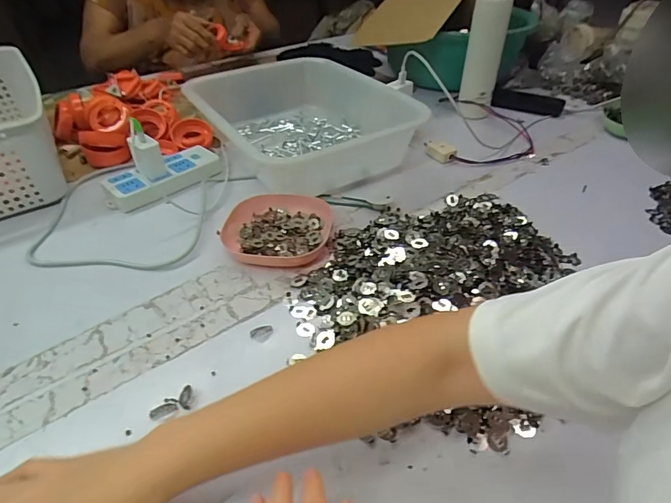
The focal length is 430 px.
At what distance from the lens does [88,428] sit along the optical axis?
0.373 metres

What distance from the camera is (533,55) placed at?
108.2cm

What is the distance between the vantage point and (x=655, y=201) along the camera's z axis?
63.9 cm

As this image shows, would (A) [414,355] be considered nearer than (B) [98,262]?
Yes

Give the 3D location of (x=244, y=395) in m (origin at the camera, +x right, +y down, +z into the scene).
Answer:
(-0.064, 0.101, 0.304)

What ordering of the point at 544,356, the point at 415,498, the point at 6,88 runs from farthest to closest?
the point at 6,88 > the point at 415,498 > the point at 544,356

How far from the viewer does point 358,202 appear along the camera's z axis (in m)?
0.637

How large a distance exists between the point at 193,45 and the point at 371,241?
78.0cm

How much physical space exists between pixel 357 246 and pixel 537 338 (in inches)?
12.48

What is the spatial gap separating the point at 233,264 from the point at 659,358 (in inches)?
17.18

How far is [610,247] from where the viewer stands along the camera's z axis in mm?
605

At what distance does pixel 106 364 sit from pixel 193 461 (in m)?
0.193

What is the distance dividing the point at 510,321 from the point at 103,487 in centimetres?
27.4

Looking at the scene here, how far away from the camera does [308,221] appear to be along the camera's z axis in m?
0.592

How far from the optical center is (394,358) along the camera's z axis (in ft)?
0.963

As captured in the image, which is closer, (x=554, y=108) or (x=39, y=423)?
(x=39, y=423)

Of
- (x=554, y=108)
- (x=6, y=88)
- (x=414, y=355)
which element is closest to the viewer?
(x=414, y=355)

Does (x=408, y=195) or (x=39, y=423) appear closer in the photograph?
(x=39, y=423)

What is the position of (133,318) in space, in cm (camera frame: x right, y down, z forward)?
(-21.9, 7.3, 47.1)

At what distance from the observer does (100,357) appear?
432 mm

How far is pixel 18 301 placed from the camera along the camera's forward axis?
56.7 cm

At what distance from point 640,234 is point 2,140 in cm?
86.3

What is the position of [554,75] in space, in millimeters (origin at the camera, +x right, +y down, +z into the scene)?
(526, -424, 1023)
